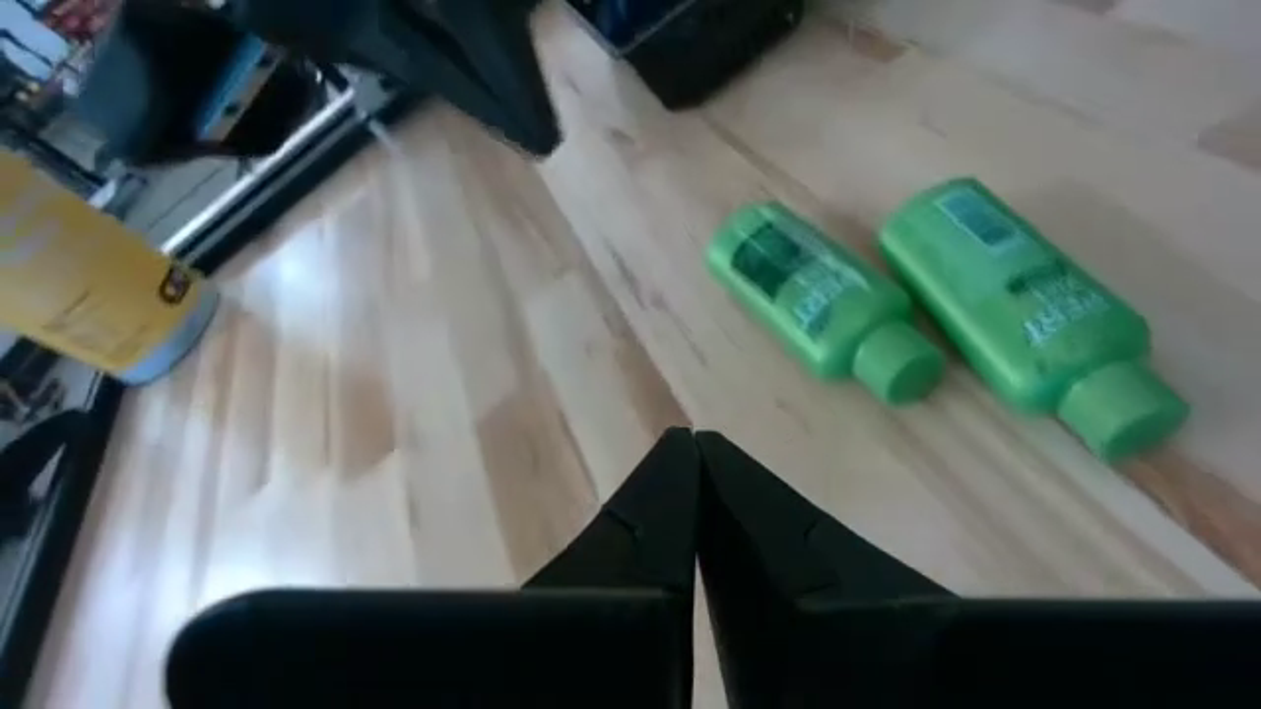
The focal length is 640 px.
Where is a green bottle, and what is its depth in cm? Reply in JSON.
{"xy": [830, 304], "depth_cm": 20.1}
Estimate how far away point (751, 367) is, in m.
0.24
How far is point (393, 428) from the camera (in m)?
0.33
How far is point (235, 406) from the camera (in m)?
0.43
